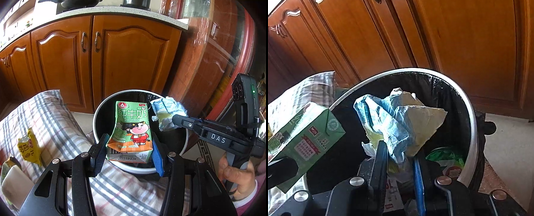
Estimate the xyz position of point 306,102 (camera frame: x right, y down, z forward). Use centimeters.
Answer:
(-18.7, -0.8, 32.8)

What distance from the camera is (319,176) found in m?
0.20

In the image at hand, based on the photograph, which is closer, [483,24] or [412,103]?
[412,103]

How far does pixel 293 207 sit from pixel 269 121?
39.7 centimetres

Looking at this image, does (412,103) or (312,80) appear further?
(312,80)

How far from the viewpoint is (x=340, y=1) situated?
0.57 metres

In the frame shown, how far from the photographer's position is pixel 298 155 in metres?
0.14

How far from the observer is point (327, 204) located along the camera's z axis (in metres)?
0.07

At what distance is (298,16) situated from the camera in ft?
2.47

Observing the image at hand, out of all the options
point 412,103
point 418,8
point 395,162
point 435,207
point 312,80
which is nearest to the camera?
point 435,207

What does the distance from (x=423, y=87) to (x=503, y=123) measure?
58.2 cm

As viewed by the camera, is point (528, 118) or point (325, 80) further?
point (528, 118)

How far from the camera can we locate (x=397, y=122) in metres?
0.11

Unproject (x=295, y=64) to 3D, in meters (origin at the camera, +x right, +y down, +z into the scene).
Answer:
(-0.821, -0.334, 1.237)

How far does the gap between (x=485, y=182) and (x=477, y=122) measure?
1.025 feet

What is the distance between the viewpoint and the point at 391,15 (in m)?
0.53

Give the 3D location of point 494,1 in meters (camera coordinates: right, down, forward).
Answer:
(0.228, -0.254, 0.345)

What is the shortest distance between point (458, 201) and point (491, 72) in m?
0.54

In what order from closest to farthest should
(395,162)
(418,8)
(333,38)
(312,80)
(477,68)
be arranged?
(395,162) → (312,80) → (418,8) → (477,68) → (333,38)

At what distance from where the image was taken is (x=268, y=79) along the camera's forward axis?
1.28 metres

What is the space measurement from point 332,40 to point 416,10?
482 mm

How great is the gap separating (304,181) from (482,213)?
18.4 cm

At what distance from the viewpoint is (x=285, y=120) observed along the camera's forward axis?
1.017 feet
